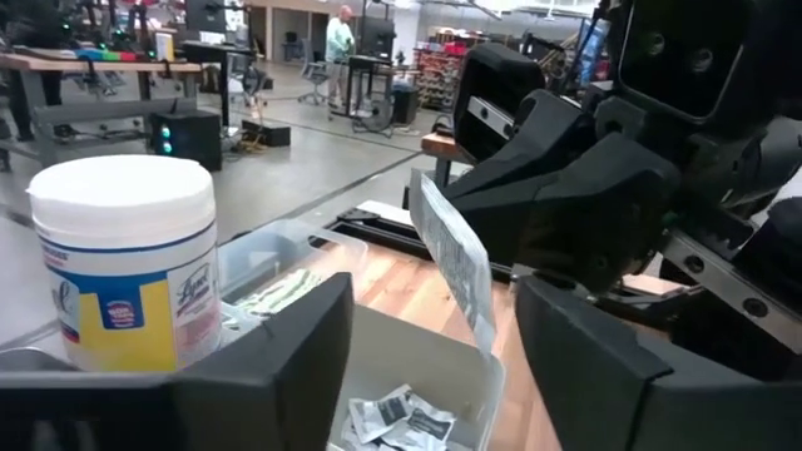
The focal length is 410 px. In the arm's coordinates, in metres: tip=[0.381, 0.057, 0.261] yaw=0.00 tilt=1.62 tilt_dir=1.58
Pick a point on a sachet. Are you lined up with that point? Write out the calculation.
Sachet: at (454, 256)
Spot straight below the gripper: (440, 299)
Gap right in the image ≈ 0.001 m
Gap up in the image ≈ 0.001 m
Image right, in the arm's axes = (cos(yaw), sin(yaw)) = (cos(0.00), sin(0.00)) = (1.000, 0.000)
Image up, in the arm's axes = (-sin(yaw), cos(yaw)) = (0.000, 1.000)
Move = gap right · image right + gap up · image up = 0.001 · (1.000, 0.000) + 0.001 · (0.000, 1.000) = (0.001, 0.001) m
New position = tip + move = (0.381, 0.057) + (0.001, 0.001) = (0.382, 0.058) m
Distance to move = √(0.001² + 0.001²) = 0.001 m
Lined up (within 0.02 m)? 0.001 < 0.02, so yes
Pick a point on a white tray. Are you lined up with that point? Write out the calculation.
White tray: at (414, 375)
Spot straight below the gripper: (440, 299)
Gap right in the image ≈ 0.030 m (measured parallel to the ground, though from here the point appears left of the landing spot)
Gap up in the image ≈ 0.227 m (measured parallel to the ground, though from here the point appears below the landing spot)
Image right, in the arm's axes = (cos(yaw), sin(yaw)) = (cos(0.00), sin(0.00)) = (1.000, 0.000)
Image up, in the arm's axes = (-sin(yaw), cos(yaw)) = (0.000, 1.000)
Move = gap right · image right + gap up · image up = 0.030 · (1.000, 0.000) + 0.227 · (0.000, 1.000) = (0.030, 0.227) m
New position = tip + move = (0.381, 0.057) + (0.030, 0.227) = (0.411, 0.284) m
Distance to move = √(0.030² + 0.227²) = 0.229 m
Lined up (within 0.02 m)? 0.229 ≥ 0.02, so no
